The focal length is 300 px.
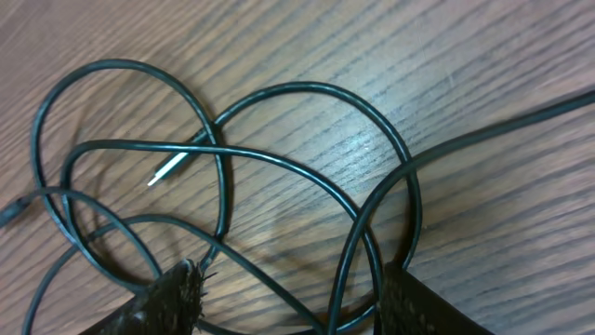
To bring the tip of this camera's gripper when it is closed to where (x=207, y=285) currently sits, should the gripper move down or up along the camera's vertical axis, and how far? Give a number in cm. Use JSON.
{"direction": "down", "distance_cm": 2.9}

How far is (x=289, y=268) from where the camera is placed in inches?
5.85

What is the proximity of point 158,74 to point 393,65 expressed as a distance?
0.12 metres

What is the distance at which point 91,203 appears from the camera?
16.6 cm

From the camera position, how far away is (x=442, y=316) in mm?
62

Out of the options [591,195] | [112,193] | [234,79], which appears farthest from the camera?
[112,193]

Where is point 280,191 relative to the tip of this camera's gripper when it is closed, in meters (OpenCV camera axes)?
(-0.007, -0.022, 0.056)

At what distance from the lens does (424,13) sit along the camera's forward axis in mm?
134

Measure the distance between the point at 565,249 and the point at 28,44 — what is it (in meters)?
0.33

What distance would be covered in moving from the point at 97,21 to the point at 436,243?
235 millimetres

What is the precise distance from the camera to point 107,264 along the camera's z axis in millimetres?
182

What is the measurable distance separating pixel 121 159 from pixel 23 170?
0.285 feet

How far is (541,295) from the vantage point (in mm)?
118

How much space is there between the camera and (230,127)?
0.527ft

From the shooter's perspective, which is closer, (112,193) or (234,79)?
(234,79)

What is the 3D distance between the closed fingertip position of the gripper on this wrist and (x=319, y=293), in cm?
5.7

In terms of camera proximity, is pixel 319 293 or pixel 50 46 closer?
pixel 319 293

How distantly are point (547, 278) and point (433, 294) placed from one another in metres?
0.08

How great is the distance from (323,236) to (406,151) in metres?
0.06

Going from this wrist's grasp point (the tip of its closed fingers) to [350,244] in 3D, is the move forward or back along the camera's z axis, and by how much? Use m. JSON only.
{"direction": "forward", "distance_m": 0.041}

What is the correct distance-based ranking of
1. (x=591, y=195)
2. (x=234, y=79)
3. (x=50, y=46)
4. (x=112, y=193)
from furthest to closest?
1. (x=50, y=46)
2. (x=112, y=193)
3. (x=234, y=79)
4. (x=591, y=195)

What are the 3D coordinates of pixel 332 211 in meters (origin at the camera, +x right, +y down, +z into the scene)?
(0.018, 0.022, 0.143)

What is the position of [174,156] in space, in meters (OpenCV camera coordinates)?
(-0.063, -0.005, 0.159)

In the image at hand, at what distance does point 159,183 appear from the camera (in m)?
0.17

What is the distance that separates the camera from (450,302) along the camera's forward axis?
127 millimetres

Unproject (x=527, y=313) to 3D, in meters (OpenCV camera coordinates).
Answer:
(0.093, 0.059, 0.119)
